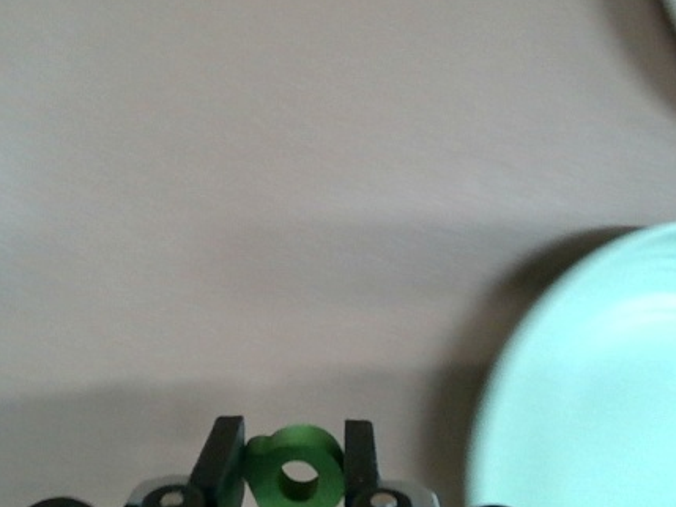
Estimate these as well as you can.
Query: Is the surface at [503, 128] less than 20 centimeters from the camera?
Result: nope
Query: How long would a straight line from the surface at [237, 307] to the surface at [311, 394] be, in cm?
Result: 4.4
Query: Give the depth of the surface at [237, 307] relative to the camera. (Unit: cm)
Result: 23.1
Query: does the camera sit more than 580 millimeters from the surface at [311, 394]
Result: nope
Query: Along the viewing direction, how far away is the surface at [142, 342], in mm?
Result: 224
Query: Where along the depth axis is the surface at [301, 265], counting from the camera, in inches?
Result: 9.3
